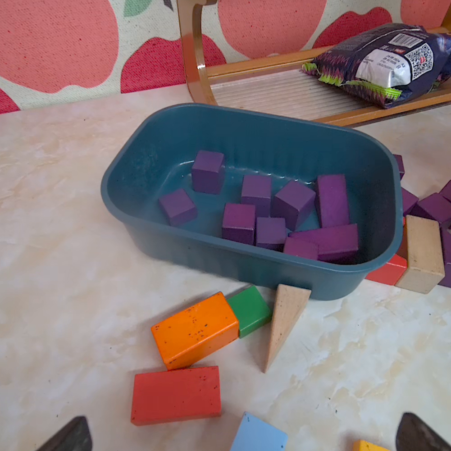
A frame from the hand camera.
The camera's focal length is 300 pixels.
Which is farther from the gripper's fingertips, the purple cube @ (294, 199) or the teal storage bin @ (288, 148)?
teal storage bin

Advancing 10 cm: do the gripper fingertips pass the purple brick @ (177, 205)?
Nope.

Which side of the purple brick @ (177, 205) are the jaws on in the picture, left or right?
right

